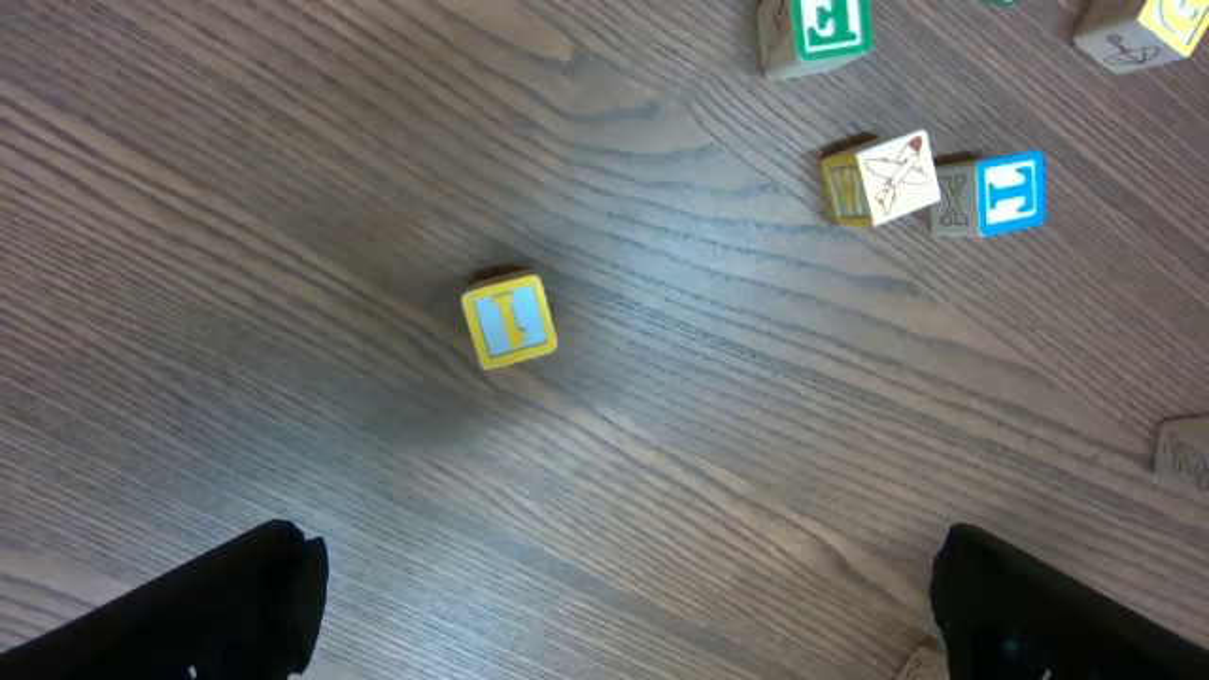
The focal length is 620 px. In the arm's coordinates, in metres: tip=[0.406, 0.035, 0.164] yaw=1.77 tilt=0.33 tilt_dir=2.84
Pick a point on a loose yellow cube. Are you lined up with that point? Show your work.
Loose yellow cube: at (509, 320)
Going straight down, the gripper lands at: (540, 355)
Offset right in the image ≈ -0.013 m
Offset up in the image ≈ 0.019 m
Image right, in the arm's axes = (cos(yaw), sin(yaw)) = (cos(1.77), sin(1.77)) = (-0.198, 0.980)
Image up, in the arm's axes = (-sin(yaw), cos(yaw)) = (-0.980, -0.198)
Move = offset right * image right + offset up * image up = -0.013 * (-0.198, 0.980) + 0.019 * (-0.980, -0.198) = (-0.016, -0.017) m
Target = tip + move = (0.406, 0.035) + (-0.016, -0.017) = (0.390, 0.018) m
Length of the move = sqrt((-0.016)^2 + (-0.017)^2) = 0.023 m
Lined up (within 0.02 m)? 0.023 >= 0.02, so no
